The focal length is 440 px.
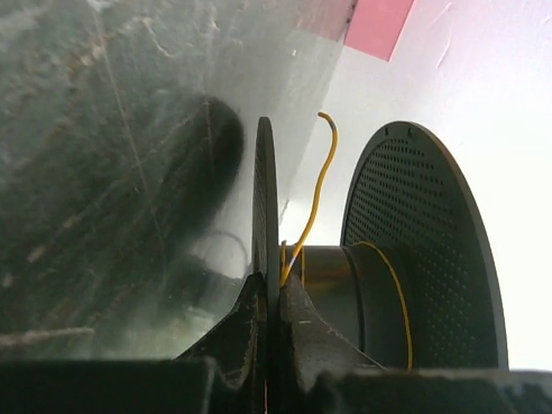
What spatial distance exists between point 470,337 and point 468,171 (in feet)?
2.490

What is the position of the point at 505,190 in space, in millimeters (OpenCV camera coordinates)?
(434, -32, 823)

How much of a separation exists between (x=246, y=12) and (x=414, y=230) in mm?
105

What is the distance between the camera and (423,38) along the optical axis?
0.745 m

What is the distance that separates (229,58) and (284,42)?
3.52 inches

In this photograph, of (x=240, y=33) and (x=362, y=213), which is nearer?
(x=240, y=33)

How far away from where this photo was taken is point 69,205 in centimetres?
8.5

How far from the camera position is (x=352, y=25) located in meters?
0.610

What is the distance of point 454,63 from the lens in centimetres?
75.2

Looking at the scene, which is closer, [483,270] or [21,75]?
[21,75]

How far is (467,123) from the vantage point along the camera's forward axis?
0.788m

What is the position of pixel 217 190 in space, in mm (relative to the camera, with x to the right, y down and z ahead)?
(-28, -8, 208)

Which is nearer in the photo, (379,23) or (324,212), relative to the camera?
(379,23)

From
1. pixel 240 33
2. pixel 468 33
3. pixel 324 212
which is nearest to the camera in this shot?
pixel 240 33

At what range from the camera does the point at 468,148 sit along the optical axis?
805mm

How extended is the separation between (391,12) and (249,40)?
0.489m

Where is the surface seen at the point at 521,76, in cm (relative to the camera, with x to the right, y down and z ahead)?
(41.4, -22.0, 74.1)

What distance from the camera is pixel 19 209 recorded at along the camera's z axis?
7.1 cm

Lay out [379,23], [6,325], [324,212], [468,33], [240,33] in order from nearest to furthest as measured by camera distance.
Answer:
[6,325]
[240,33]
[379,23]
[468,33]
[324,212]

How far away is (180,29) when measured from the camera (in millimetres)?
105

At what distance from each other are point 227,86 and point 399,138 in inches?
3.32

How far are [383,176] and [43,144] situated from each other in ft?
0.569

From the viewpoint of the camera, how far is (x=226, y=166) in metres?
0.208
